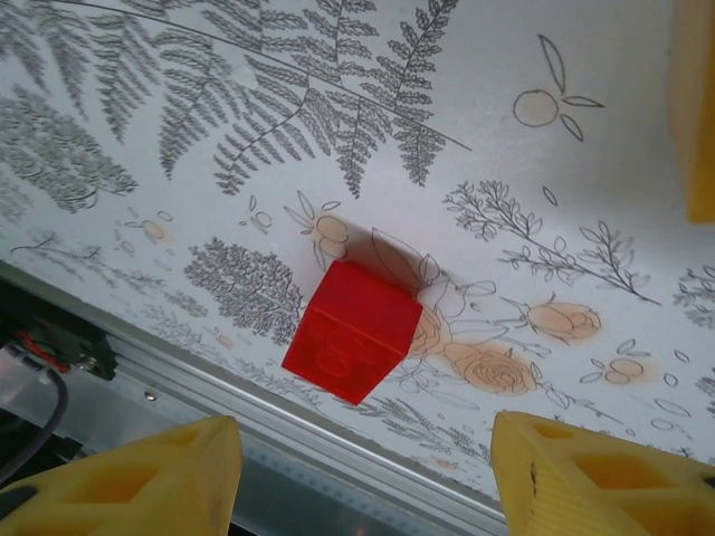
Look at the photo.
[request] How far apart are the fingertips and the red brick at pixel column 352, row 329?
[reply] 3.6 cm
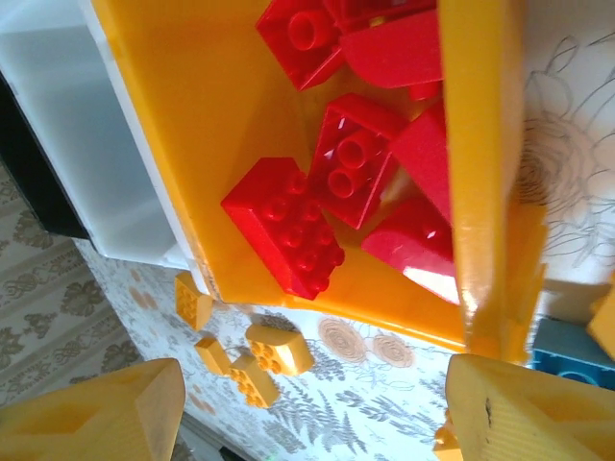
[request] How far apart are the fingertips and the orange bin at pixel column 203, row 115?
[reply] 10.4 cm
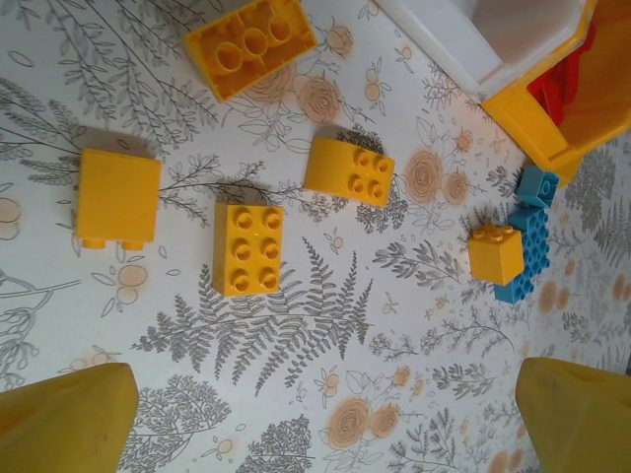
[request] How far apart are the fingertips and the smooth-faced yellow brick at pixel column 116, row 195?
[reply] 12.6 cm
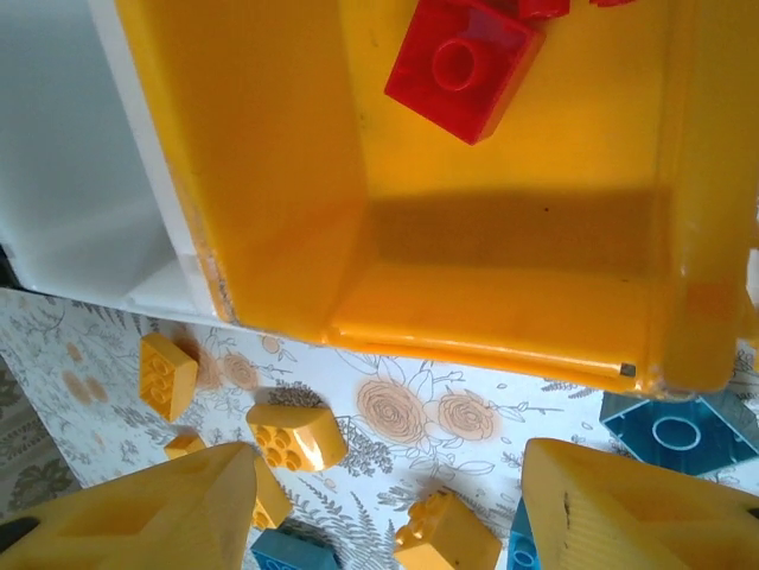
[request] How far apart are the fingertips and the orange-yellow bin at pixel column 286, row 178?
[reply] 8.8 cm
